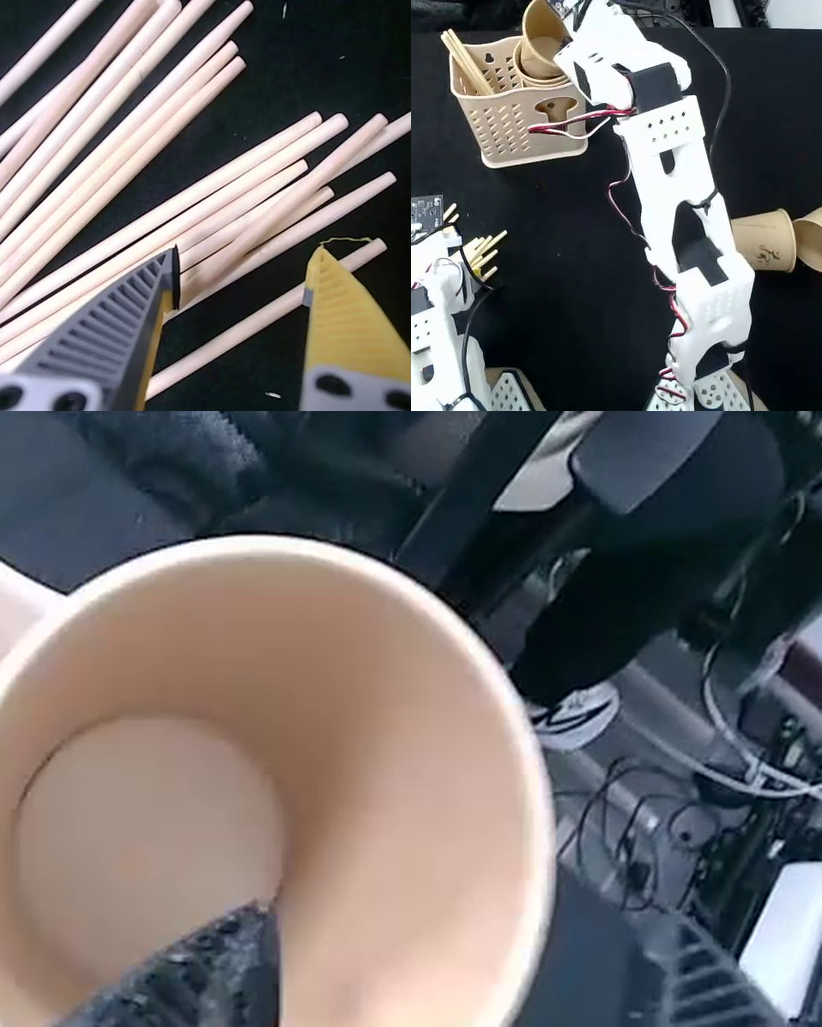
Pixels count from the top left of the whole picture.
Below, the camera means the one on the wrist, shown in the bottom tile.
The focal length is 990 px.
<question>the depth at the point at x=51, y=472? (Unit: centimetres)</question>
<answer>40.9 centimetres.</answer>
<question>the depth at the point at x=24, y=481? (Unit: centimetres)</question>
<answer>40.3 centimetres.</answer>
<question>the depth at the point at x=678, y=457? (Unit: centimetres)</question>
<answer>76.2 centimetres.</answer>
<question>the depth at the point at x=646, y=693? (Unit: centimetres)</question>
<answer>134.9 centimetres.</answer>
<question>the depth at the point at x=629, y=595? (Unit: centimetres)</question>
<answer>107.6 centimetres.</answer>
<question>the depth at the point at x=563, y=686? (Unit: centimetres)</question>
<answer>117.2 centimetres.</answer>
